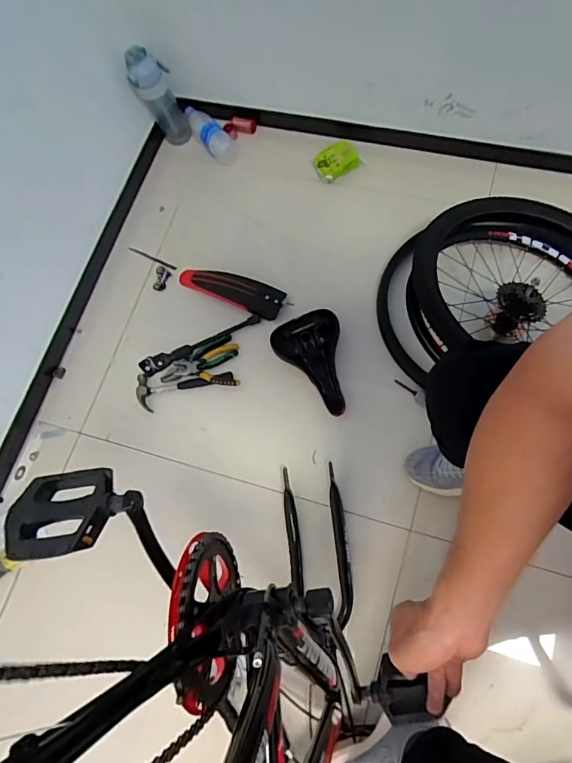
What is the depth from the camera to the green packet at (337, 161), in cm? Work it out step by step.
Edge pixels: (316, 171), (356, 150)
True span parallel to the image plane ~ 11.8 cm
Span in pixels = sqrt((356 - 316)**2 + (171 - 150)**2) = 45 px
Focal length ~ 440 px
Depth = focal length * true span / span in pixels = 440 * 11.8 / 45 = 115.4 cm
